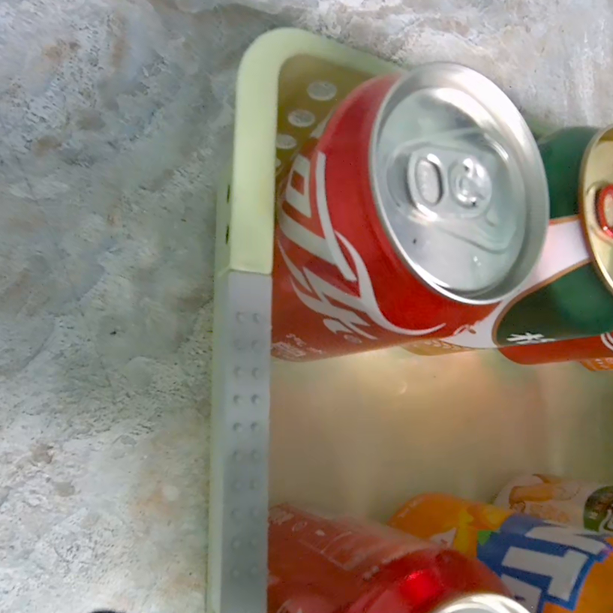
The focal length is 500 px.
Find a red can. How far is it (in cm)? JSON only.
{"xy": [413, 198], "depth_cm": 11.2}
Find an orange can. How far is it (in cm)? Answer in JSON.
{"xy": [578, 576], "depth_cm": 14.6}
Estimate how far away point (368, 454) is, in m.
0.230
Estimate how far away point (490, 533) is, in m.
0.180
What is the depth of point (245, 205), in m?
0.125
